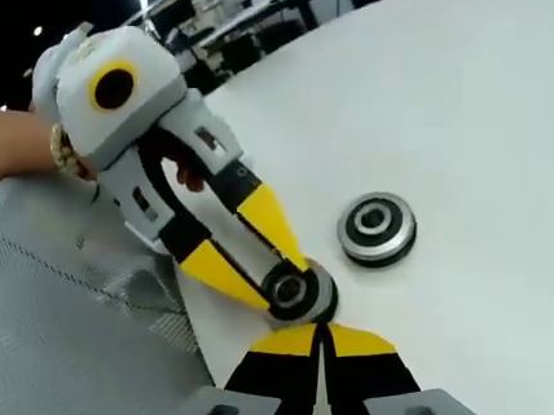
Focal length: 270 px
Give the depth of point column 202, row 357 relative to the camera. 0.163 m.
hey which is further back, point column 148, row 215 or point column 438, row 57 Point column 438, row 57.
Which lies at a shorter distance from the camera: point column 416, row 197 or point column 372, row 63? Point column 416, row 197.
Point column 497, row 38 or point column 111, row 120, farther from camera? Point column 497, row 38.
